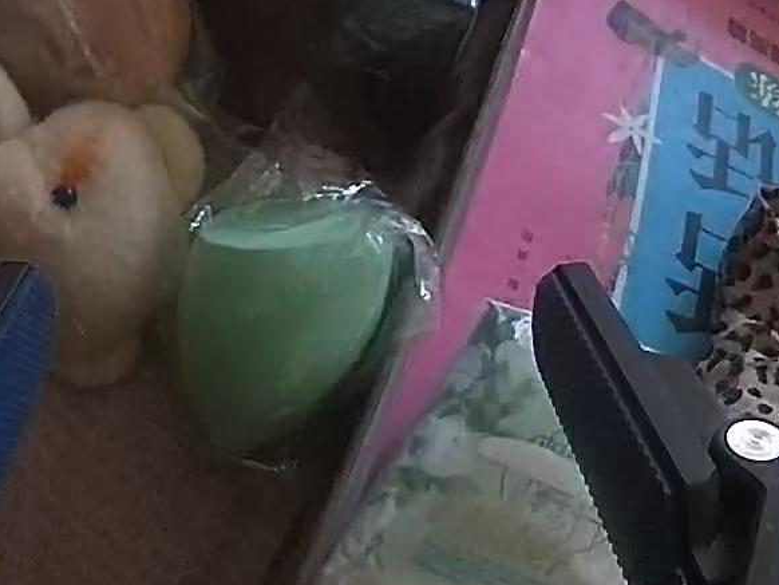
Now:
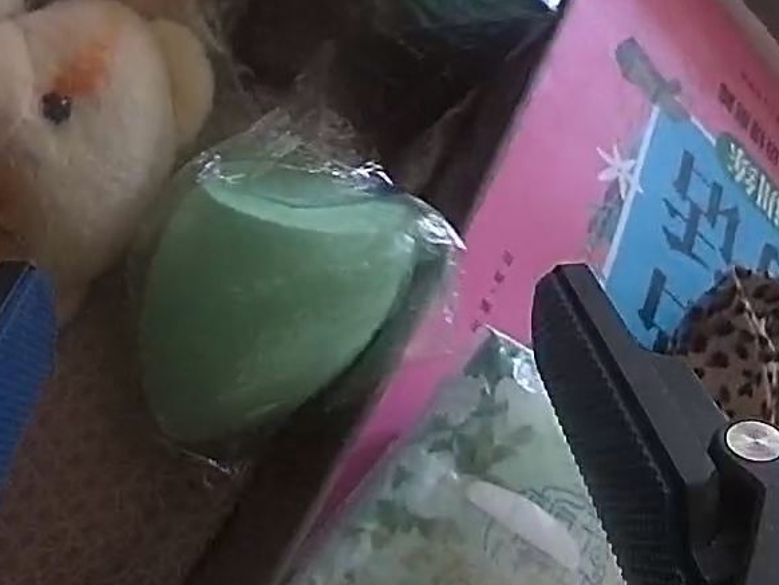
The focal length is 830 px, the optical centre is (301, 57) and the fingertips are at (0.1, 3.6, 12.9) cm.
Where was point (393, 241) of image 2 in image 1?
[359, 242]
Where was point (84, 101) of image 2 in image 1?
[86, 186]
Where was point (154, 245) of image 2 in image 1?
[176, 293]
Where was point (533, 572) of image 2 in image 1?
[552, 510]
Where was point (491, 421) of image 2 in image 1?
[494, 381]
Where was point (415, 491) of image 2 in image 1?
[429, 455]
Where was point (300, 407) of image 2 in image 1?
[319, 403]
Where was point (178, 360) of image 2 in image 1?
[214, 384]
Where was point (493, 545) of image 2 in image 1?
[509, 491]
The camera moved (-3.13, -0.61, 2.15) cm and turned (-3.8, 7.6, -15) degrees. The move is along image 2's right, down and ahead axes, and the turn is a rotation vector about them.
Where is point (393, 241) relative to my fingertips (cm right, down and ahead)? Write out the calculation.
In image 1: (359, 242)
Lens distortion: small
With the camera's turn undone = (359, 242) rotated by (3.8, -7.6, 15) degrees = (208, 180)
Shift in x = 208 - 393 = -185 px
Pixels from centre = 208 - 301 = -93 px
Depth = (focal length * move right - pixels from centre * move ahead) / shift = (830 * (-3.13) - (-93) * 2.15) / (-185) = (-2597.9 - (-199.95)) / (-185) = -2397.95 / (-185) = 13.0 cm
Right of the camera = (x - centre x) * depth / focal length = (393 - 301) * 13.0 / 830 = 1.4 cm
Down from the camera = (y - centre y) * depth / focal length = (241 - 57) * 13.0 / 830 = 2.9 cm
Offset = (right, down, depth) - fingertips = (1.4, 2.9, 13.0) - (0.1, 3.6, 12.9) = (1.3, -0.7, 0.1) cm
Would the fingertips close on that exact spot? yes
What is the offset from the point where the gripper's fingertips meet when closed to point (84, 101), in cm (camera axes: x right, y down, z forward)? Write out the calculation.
In image 1: (86, 186)
Lens distortion: small
With the camera's turn undone = (86, 186) rotated by (3.8, -7.6, 15) degrees = (-54, 58)
Shift in x = -54 - 84 = -138 px
Pixels from centre = -54 - 301 = -355 px
Depth = (focal length * move right - pixels from centre * move ahead) / shift = (830 * (-3.13) - (-355) * 2.15) / (-138) = (-2597.9 - (-763.25)) / (-138) = -1834.65 / (-138) = 13.3 cm
Right of the camera = (x - centre x) * depth / focal length = (84 - 301) * 13.3 / 830 = -3.5 cm
Down from the camera = (y - centre y) * depth / focal length = (101 - 57) * 13.3 / 830 = 0.7 cm
Offset = (right, down, depth) - fingertips = (-3.5, 0.7, 13.3) - (0.1, 3.6, 12.9) = (-3.6, -2.9, 0.4) cm
Would the fingertips close on that exact spot? no
